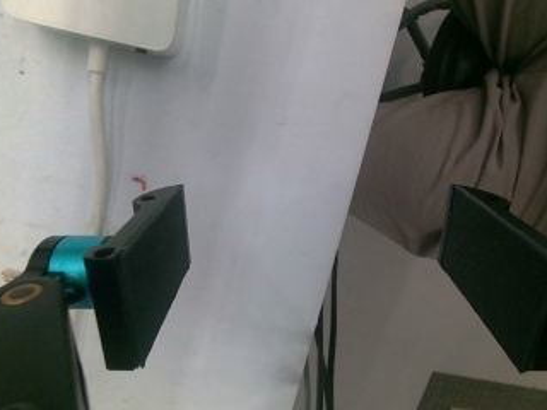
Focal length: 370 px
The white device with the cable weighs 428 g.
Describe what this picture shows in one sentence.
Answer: A gripper's two dark jaws are open over a white surface with a white device and its cable at the upper left, while brownish fabric is visible off the edge on the right.
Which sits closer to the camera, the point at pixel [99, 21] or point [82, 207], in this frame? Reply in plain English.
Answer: Between the point at pixel [99, 21] and point [82, 207], the lens is nearest to the point at pixel [99, 21].
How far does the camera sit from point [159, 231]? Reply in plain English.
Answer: From the viewpoint of this photo, point [159, 231] is 93 millimeters away.
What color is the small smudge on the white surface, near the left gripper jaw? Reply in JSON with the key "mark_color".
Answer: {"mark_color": "red"}
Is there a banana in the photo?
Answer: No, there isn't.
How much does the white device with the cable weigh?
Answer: The white device with the cable weighs 428 g.
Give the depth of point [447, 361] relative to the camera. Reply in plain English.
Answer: The range from the camera to point [447, 361] is 1132 millimeters.
